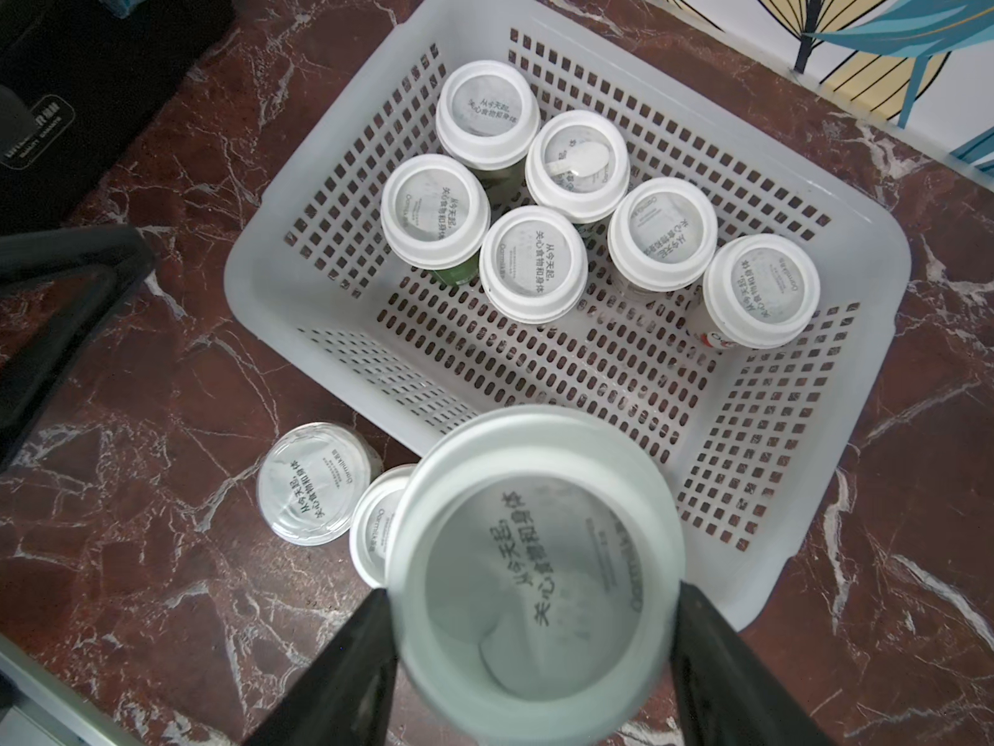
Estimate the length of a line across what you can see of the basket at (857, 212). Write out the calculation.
True size ≈ 35.7 cm
Edges: (311, 131), (847, 440)
Apparent size = √((847 - 311)² + (440 - 131)²) = 619 px
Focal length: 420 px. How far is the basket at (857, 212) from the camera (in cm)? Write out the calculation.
Distance = focal length × true size / apparent size = 420 × 35.7 / 619 = 24.2 cm
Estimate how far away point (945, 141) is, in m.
0.405
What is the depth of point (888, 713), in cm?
30.7
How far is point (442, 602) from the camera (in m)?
0.092
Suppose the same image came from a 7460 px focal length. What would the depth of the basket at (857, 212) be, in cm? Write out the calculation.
Distance = focal length × true size / apparent size = 7460 × 35.7 / 619 = 430.2 cm
